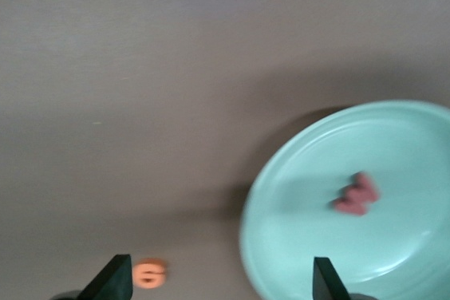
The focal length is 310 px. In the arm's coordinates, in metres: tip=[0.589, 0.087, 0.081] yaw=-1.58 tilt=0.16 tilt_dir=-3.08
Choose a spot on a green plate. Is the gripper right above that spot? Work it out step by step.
Green plate: at (424, 243)
Going straight down, the gripper lands at: (229, 196)
Gap right in the picture ≈ 0.164 m
Gap up in the picture ≈ -0.045 m
Picture right, in the arm's axes = (cos(yaw), sin(yaw)) = (cos(-1.58), sin(-1.58)) = (-0.009, -1.000)
Picture up, in the arm's axes = (-sin(yaw), cos(yaw)) = (1.000, -0.009)
Move = gap right × picture right + gap up × picture up = 0.164 × (-0.009, -1.000) + (-0.045) × (1.000, -0.009) = (-0.046, -0.164) m
New position = tip + move = (0.589, 0.087) + (-0.046, -0.164) = (0.543, -0.077) m
Distance to move = √((-0.046)² + (-0.164)²) = 0.170 m
Lined up (within 0.02 m)? 0.170 ≥ 0.02, so no
